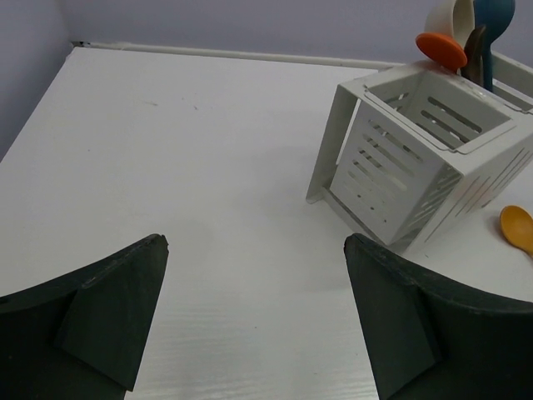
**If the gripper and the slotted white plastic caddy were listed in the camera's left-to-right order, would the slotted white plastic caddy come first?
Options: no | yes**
no

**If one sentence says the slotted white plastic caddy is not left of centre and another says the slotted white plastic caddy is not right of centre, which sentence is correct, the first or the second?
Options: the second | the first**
the first

